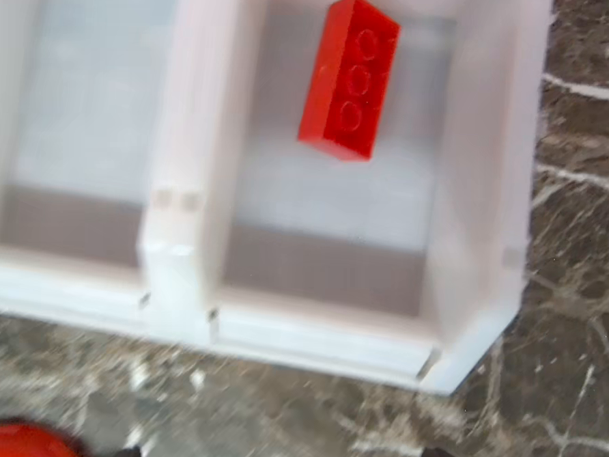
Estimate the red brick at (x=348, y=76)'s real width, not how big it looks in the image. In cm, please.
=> 3.5 cm
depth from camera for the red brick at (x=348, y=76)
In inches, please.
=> 8.2 in
